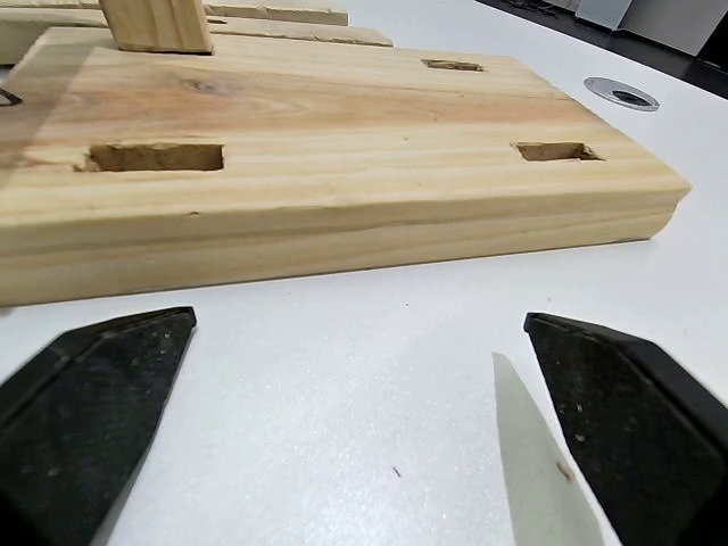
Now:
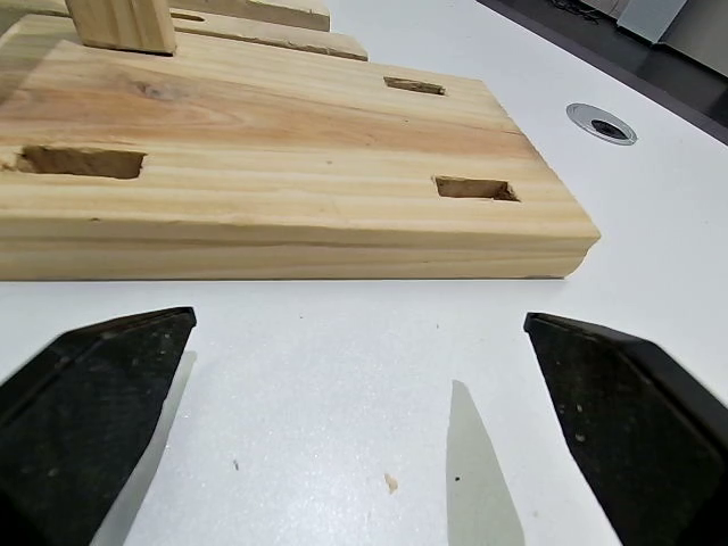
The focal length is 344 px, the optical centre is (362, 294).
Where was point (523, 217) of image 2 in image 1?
[615, 174]
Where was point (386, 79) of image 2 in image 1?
[423, 61]
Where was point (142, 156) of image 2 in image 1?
[220, 147]
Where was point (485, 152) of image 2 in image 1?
[549, 118]
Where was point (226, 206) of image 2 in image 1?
[324, 189]
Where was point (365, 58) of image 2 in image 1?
[391, 45]
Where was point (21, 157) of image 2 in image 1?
[89, 158]
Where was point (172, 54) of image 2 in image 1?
[211, 53]
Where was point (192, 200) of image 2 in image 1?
[288, 186]
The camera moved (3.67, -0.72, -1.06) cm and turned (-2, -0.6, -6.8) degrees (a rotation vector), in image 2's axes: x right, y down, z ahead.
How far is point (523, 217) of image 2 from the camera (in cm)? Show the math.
Match in image 1: (615, 174)
Lens distortion: small
Without the rotation = (615, 174) rotated by (2, 0.6, 6.8) degrees = (637, 191)
Parallax in x = 637 - 523 = 114 px
Pixels from centre = 637 - 362 = 275 px
Depth = (focal length * move right - pixels from centre * move ahead) / parallax = (344 * 3.67 - 275 * (-1.06)) / 114 = (1262.48 - (-291.5)) / 114 = 1553.98 / 114 = 13.6 cm
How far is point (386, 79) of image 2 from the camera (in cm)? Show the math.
Match in image 1: (423, 61)
Lens distortion: small
Without the rotation = (423, 61) rotated by (2, 0.6, 6.8) degrees = (457, 52)
Parallax in x = 457 - 386 = 71 px
Pixels from centre = 457 - 362 = 95 px
Depth = (focal length * move right - pixels from centre * move ahead) / parallax = (344 * 3.67 - 95 * (-1.06)) / 71 = (1262.48 - (-100.7)) / 71 = 1363.18 / 71 = 19.2 cm
